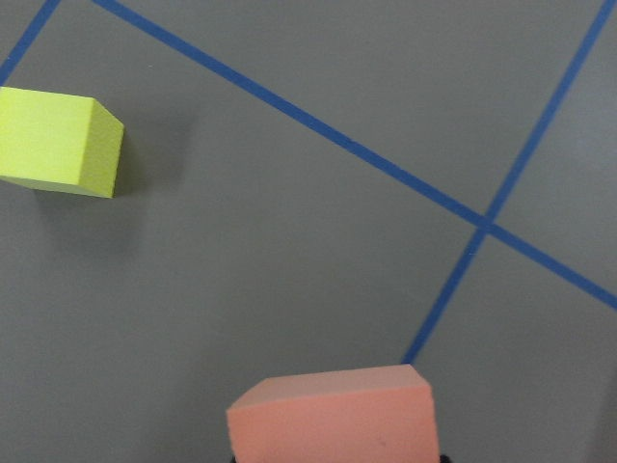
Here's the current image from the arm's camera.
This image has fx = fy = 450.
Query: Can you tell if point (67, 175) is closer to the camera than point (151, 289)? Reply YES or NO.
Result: YES.
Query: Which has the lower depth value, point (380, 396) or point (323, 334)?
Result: Point (380, 396).
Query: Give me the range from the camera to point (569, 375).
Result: 14.5 inches.
